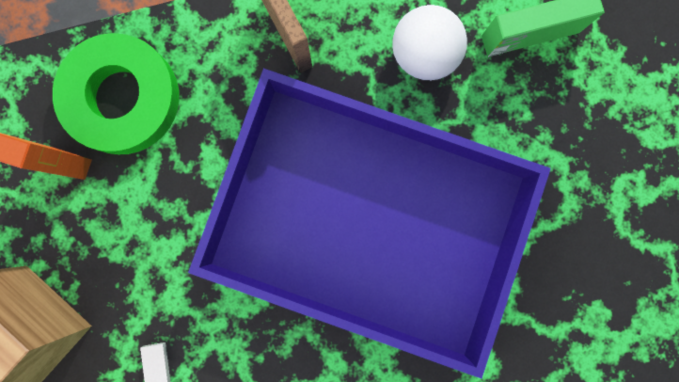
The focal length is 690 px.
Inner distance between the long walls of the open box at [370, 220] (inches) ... 4 inches
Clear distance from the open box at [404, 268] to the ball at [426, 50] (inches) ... 1 inch
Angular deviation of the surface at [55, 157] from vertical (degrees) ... 0 degrees
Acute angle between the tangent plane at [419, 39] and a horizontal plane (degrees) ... 24 degrees
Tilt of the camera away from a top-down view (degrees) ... 3 degrees
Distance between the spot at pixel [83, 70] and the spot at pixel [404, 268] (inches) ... 9 inches
